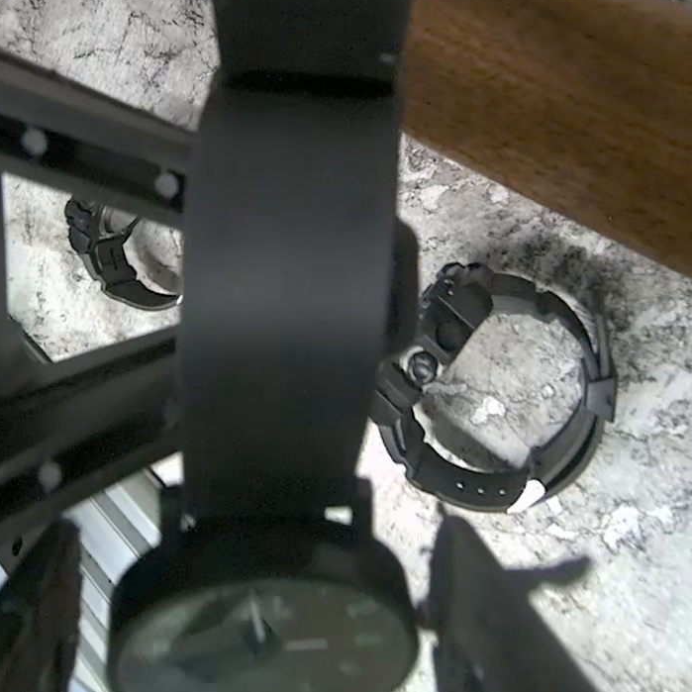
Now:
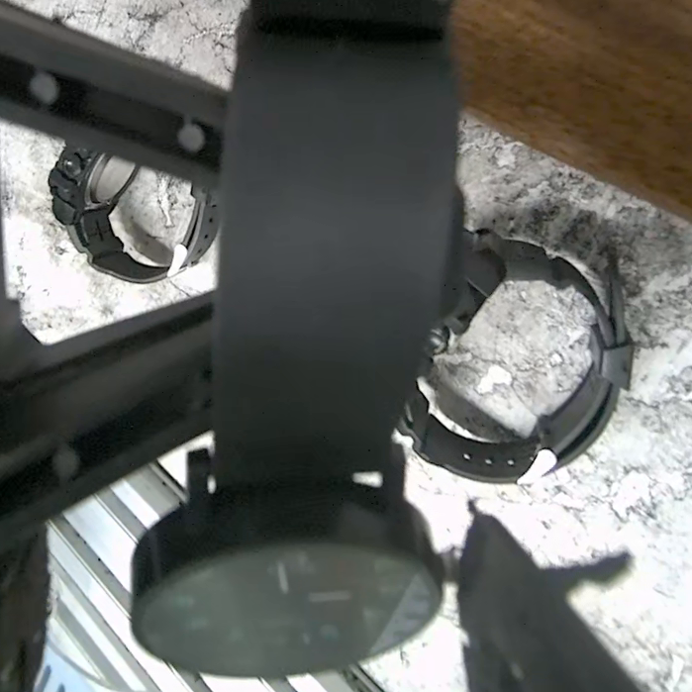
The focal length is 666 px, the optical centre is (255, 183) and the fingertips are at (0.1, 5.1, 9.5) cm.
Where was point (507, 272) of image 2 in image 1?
[494, 306]
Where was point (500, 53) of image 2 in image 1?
[476, 99]
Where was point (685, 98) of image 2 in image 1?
[645, 144]
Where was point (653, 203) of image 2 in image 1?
[620, 242]
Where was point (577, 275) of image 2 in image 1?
[566, 310]
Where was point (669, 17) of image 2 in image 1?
[628, 69]
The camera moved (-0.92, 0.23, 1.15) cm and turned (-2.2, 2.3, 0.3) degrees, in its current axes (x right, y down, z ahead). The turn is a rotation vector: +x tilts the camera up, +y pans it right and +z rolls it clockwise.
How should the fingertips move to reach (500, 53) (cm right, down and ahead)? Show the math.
Same point in image 1: (476, 99)
Lens distortion: small
With the camera's turn undone = (476, 99) rotated by (2.2, -2.3, -0.3) degrees = (447, 73)
Parallax in x = 447 - 500 = -53 px
Pixels from centre = 447 - 255 = 192 px
Depth = (focal length * move right - pixels from centre * move ahead) / parallax = (666 * (-0.92) - 192 * 1.15) / (-53) = (-612.72 - 220.8) / (-53) = -833.52 / (-53) = 15.7 cm
Right of the camera ~ 5.8 cm
Down from the camera ~ -2.8 cm
Offset = (right, down, depth) - fingertips = (5.8, -2.8, 15.7) - (0.1, 5.1, 9.5) = (5.7, -7.9, 6.2) cm
Between the fingers? no
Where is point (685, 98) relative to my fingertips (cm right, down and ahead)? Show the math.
Same point in image 1: (645, 144)
Lens distortion: small
With the camera's turn undone = (645, 144) rotated by (2.2, -2.3, -0.3) degrees = (611, 117)
Parallax in x = 611 - 685 = -74 px
Pixels from centre = 611 - 255 = 356 px
Depth = (focal length * move right - pixels from centre * move ahead) / parallax = (666 * (-0.92) - 356 * 1.15) / (-74) = (-612.72 - 409.4) / (-74) = -1022.12 / (-74) = 13.8 cm
Right of the camera ~ 9.0 cm
Down from the camera ~ -1.6 cm
Offset = (right, down, depth) - fingertips = (9.0, -1.6, 13.8) - (0.1, 5.1, 9.5) = (8.9, -6.7, 4.3) cm
Between the fingers? no
